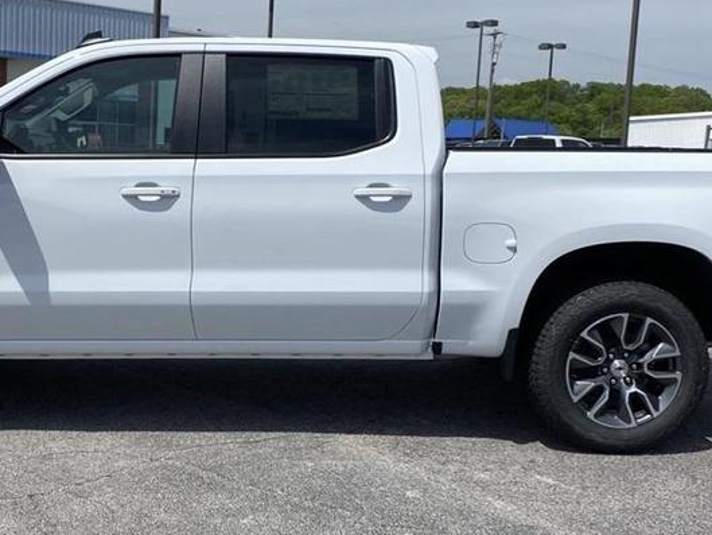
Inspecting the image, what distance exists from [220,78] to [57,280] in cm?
124

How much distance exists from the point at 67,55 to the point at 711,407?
4.10m

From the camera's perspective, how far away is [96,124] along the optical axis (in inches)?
189

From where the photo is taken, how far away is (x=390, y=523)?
162 inches

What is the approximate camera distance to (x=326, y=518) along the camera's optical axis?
413 cm

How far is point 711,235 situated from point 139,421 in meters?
2.94

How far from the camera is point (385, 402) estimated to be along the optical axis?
5.91 metres

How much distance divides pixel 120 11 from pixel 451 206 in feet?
127

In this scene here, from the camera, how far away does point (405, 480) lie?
4.64m

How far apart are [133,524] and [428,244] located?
1.88 meters

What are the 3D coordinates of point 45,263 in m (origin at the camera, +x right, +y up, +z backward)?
(-1.45, 0.02, -4.71)

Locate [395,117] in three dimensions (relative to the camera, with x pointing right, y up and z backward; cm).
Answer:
(18, 71, -494)

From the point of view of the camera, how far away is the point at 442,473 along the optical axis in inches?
187

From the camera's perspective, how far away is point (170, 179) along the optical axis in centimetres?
474

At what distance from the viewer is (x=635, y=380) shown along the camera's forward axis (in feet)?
16.8

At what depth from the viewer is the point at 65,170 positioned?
4703 millimetres

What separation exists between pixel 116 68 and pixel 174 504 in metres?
2.08

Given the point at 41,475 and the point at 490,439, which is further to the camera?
the point at 490,439

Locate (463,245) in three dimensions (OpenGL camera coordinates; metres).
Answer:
(0.50, 0.10, -4.91)

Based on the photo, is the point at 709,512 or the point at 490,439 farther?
the point at 490,439
